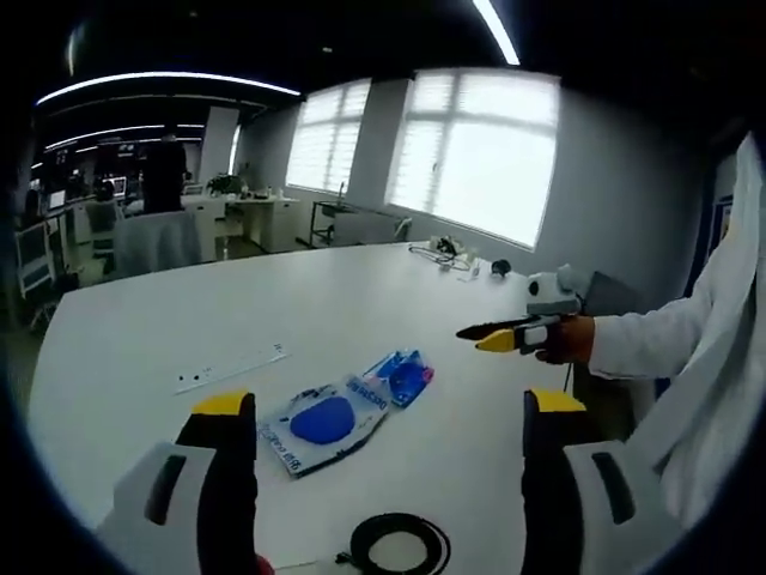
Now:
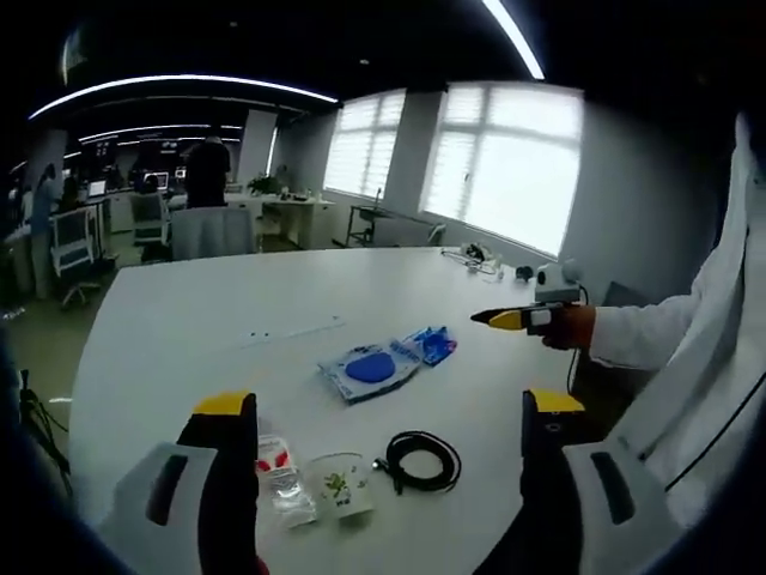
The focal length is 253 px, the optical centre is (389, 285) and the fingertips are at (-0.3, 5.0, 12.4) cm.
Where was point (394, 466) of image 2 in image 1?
[362, 559]
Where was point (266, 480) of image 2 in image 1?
out of view
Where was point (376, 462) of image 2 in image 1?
[338, 557]
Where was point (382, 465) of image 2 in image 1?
[347, 559]
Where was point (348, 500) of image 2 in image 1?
out of view
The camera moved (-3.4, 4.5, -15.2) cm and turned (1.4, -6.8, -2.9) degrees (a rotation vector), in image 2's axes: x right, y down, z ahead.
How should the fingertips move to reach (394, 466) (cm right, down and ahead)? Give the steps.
Match in image 1: (362, 559)
Lens distortion: too large to triangulate
Depth ~ 28.6 cm
Right of the camera ~ 0.6 cm
Down from the camera ~ 25.3 cm
Offset = (right, down, depth) - fingertips = (0.6, 25.3, 28.6) - (-0.3, 5.0, 12.4) = (0.9, 20.3, 16.2) cm
Between the fingers? no
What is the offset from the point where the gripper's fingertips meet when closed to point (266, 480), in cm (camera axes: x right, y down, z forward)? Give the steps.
Match in image 1: out of view, so can't triangulate
Depth ~ 19.9 cm
Right of the camera ~ -14.3 cm
Down from the camera ~ 22.6 cm
Offset = (right, down, depth) - fingertips = (-14.3, 22.6, 19.9) - (-0.3, 5.0, 12.4) = (-14.0, 17.6, 7.5) cm
Between the fingers? no
